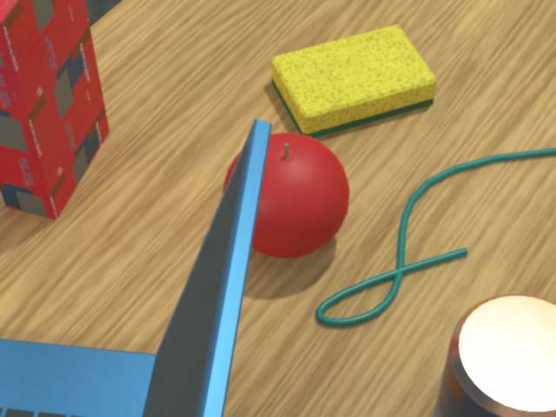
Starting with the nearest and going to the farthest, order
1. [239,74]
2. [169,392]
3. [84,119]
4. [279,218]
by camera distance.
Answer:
[169,392] < [279,218] < [84,119] < [239,74]

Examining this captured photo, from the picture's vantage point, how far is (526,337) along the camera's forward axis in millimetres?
501

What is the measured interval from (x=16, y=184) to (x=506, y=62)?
0.388m

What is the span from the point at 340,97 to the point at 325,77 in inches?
0.92

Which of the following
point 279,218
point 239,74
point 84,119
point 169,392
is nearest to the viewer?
point 169,392

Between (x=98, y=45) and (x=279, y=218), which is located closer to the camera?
(x=279, y=218)

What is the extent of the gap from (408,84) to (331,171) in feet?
0.467

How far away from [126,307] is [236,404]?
3.95 inches

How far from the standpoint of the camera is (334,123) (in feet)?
2.409

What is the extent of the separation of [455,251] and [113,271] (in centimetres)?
22.7

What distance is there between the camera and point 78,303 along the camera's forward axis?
0.647m

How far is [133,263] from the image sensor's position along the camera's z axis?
667 millimetres

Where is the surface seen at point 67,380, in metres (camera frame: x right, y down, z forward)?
(-0.125, 0.102, 0.598)

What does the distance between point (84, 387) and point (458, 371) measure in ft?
0.750

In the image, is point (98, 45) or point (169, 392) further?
point (98, 45)

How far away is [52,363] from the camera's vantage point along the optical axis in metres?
0.605

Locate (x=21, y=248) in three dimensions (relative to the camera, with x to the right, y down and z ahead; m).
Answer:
(-0.173, 0.027, 0.675)

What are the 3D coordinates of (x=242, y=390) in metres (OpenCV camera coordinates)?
(-0.021, 0.110, 0.606)

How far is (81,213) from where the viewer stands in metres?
0.695

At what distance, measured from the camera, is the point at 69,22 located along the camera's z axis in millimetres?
635

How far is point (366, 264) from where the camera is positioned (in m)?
0.666

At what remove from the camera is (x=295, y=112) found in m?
0.735
